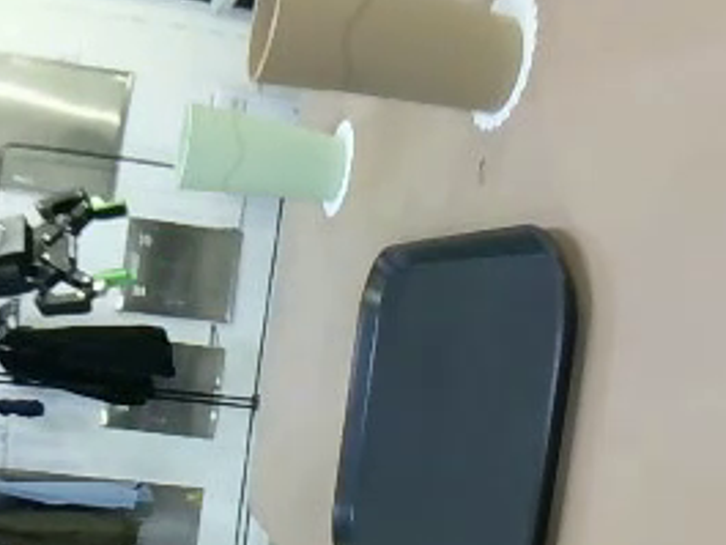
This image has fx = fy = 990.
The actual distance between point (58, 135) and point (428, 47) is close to 385.9 cm.
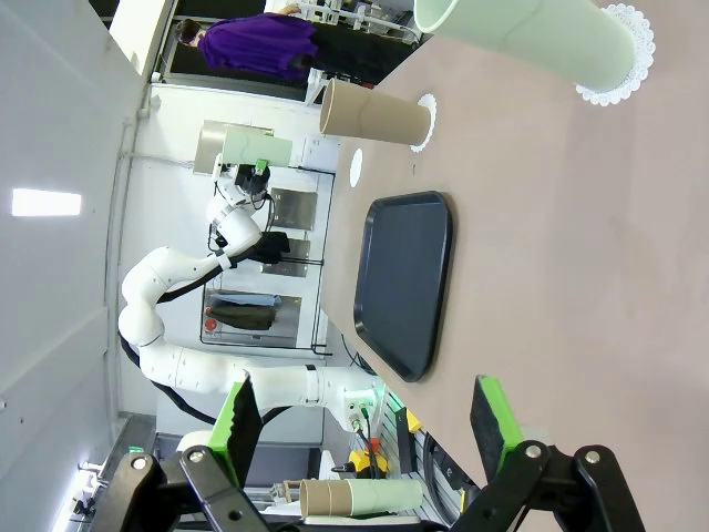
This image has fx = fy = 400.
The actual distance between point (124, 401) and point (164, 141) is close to 291.8 cm.
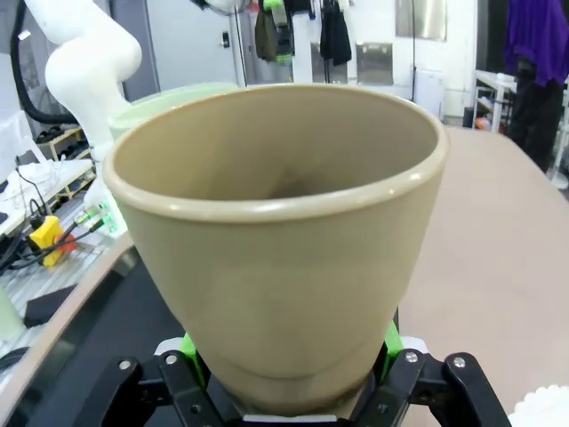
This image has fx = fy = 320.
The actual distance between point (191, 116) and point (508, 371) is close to 24.9 cm.
